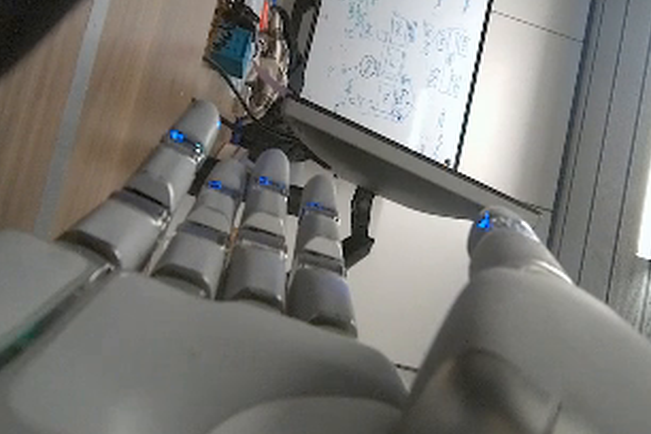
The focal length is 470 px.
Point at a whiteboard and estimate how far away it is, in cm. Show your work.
Location: (396, 39)
Endpoints: (321, 3), (481, 39)
Size in the image = √((481 − 321)² + (39 − 3)²) = 164 px
Real size ≈ 75.7 cm
Distance from the camera = focal length × real size / size in the image = 470 × 75.7 / 164 = 216.9 cm
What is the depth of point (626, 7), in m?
2.311
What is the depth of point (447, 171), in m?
0.621
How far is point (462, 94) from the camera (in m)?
2.178
